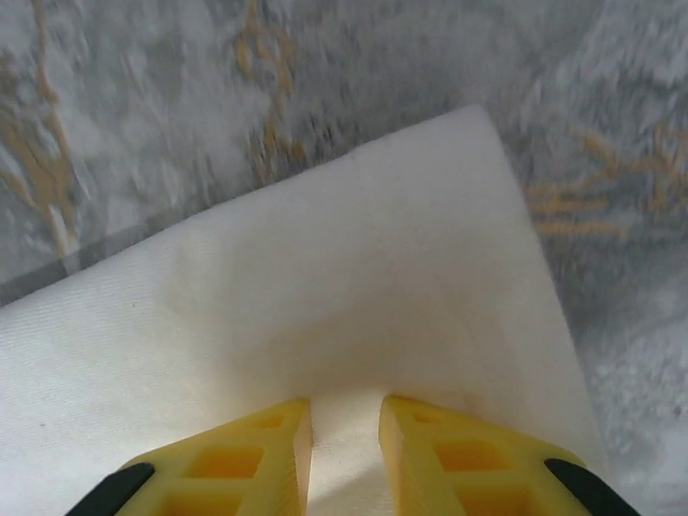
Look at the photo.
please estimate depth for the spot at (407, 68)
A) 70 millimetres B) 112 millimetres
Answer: A
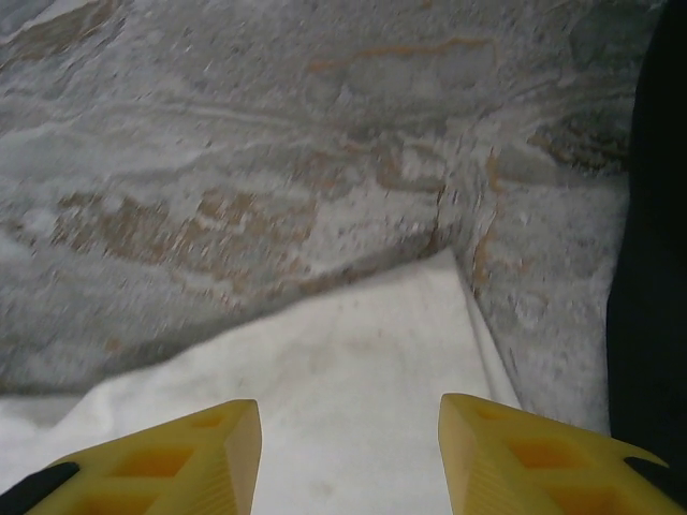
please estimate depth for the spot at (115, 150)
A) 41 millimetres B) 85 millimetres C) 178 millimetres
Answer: C
